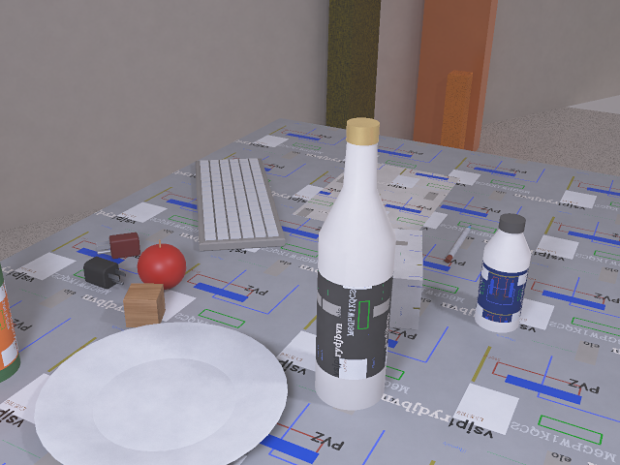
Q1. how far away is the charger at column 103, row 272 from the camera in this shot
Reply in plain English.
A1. Roughly 92.7 centimetres from the viewpoint.

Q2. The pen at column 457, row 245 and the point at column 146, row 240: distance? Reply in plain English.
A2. ~47.7 centimetres

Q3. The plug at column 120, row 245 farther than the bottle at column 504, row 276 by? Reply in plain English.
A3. About 18.1 centimetres further away.

